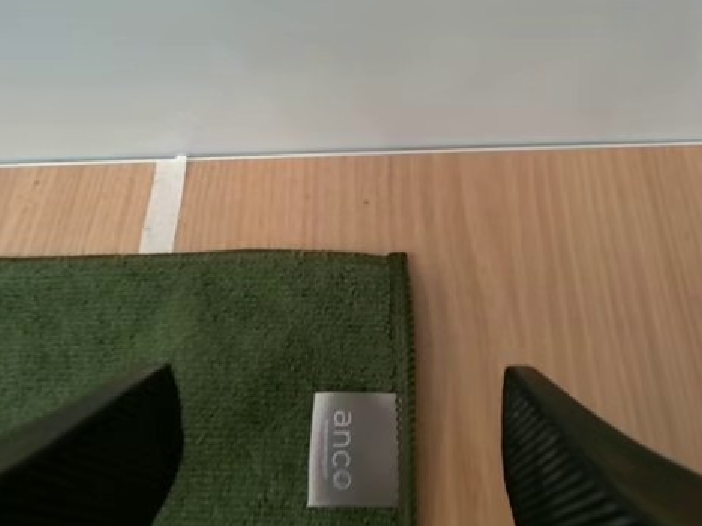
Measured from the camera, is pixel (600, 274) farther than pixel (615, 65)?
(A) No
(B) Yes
(B)
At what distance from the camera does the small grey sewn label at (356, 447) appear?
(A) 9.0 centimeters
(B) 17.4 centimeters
(B)
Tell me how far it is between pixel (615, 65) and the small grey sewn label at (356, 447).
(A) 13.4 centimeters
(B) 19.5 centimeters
(A)
